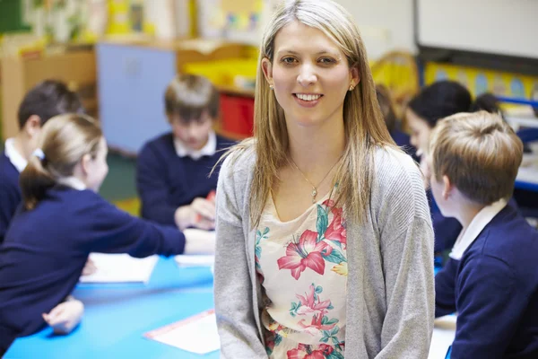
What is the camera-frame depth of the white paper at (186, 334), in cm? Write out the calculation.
Edge pixels: (145, 336), (214, 313)
Physical span across the view ≈ 19.4 cm
Apparent span = √((214 − 145)² + (336 − 313)²) = 73 px
Focal length ≈ 710 px
Distance from the camera = focal length × physical span ÷ apparent span = 710 × 19.4 ÷ 73 = 188.7 cm
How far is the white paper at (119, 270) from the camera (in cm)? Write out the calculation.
Edge pixels: (82, 275), (151, 275)
Physical span across the view ≈ 22.8 cm
Apparent span = 151 − 82 = 69 px
Distance from the camera = focal length × physical span ÷ apparent span = 710 × 22.8 ÷ 69 = 234.6 cm
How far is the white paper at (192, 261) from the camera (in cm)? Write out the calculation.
Edge pixels: (175, 260), (214, 260)
Physical span across the view ≈ 13.2 cm
Apparent span = 214 − 175 = 39 px
Distance from the camera = focal length × physical span ÷ apparent span = 710 × 13.2 ÷ 39 = 240.3 cm
